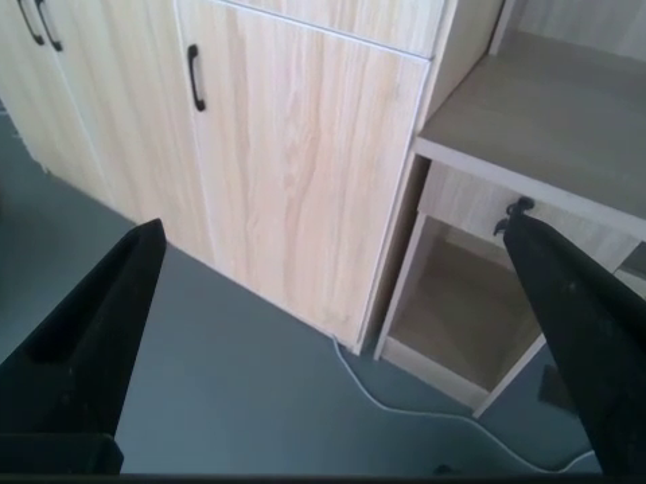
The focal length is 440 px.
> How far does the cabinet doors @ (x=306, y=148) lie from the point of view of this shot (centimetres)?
Maybe 72.6 centimetres.
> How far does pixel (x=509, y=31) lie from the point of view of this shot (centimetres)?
Maybe 79.8 centimetres.
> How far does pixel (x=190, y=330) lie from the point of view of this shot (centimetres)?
Maybe 109.8 centimetres.
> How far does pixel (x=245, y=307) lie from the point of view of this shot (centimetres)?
Maybe 115.1 centimetres.
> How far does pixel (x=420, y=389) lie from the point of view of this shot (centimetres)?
Maybe 104.6 centimetres.
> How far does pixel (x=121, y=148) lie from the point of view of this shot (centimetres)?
Maybe 100.7 centimetres.
